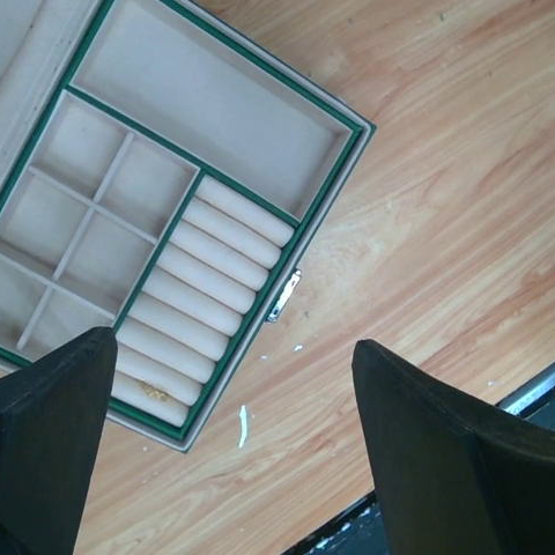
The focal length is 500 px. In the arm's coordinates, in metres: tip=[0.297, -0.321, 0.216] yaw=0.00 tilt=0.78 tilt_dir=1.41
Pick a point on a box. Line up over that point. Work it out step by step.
Box: at (116, 162)
Going straight down, the gripper lands at: (198, 286)
Error right in the picture ≈ -0.047 m
Error up in the picture ≈ 0.069 m
Picture right, in the arm's axes = (cos(yaw), sin(yaw)) = (cos(0.00), sin(0.00)) = (1.000, 0.000)
Picture up, in the arm's axes = (-sin(yaw), cos(yaw)) = (0.000, 1.000)
Move = error right · picture right + error up · picture up = -0.047 · (1.000, 0.000) + 0.069 · (0.000, 1.000) = (-0.047, 0.069) m
Goal = tip + move = (0.297, -0.321) + (-0.047, 0.069) = (0.250, -0.252) m
Distance to move = √((-0.047)² + 0.069²) = 0.083 m
Lined up already (within 0.02 m)? 0.083 ≥ 0.02, so no
